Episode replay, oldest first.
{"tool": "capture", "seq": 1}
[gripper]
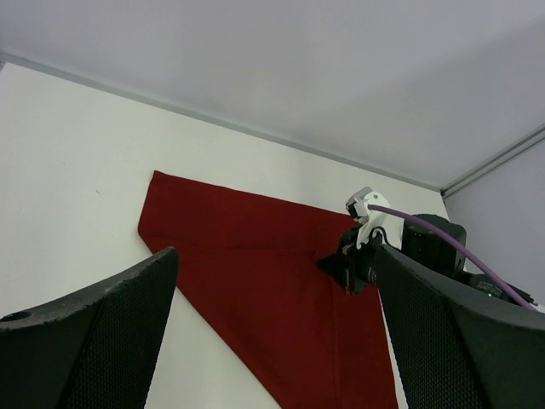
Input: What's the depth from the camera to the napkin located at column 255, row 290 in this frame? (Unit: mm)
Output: 583 millimeters
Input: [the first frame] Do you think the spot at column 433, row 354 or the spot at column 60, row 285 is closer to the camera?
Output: the spot at column 433, row 354
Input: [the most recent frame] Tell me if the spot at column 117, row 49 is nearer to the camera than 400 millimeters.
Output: no
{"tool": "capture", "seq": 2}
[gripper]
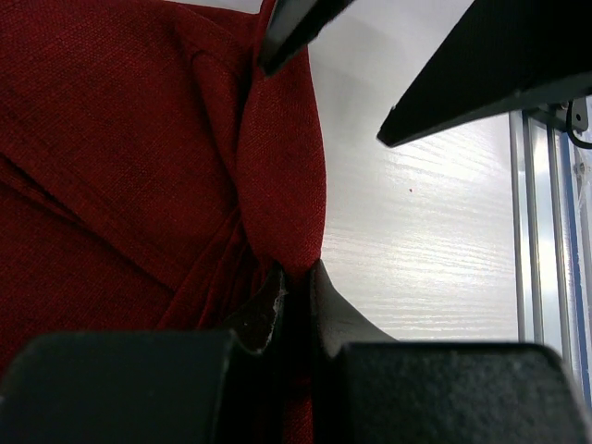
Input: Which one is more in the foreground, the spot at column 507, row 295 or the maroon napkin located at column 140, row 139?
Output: the maroon napkin located at column 140, row 139
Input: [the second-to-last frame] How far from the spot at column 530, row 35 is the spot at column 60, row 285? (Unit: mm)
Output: 891 millimeters
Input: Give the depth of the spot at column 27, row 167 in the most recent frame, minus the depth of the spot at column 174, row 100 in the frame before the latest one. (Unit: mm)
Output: -586 millimeters
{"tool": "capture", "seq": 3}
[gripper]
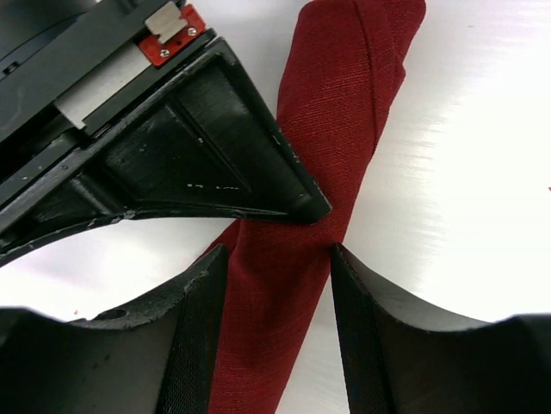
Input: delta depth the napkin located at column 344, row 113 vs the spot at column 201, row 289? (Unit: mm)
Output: 38 millimeters
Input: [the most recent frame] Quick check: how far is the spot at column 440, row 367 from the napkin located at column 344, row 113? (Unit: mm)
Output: 109 millimeters
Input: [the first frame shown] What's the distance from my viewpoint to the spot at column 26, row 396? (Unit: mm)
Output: 64 millimeters
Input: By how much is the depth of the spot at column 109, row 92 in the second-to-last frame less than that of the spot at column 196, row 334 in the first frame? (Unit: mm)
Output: 375 millimeters
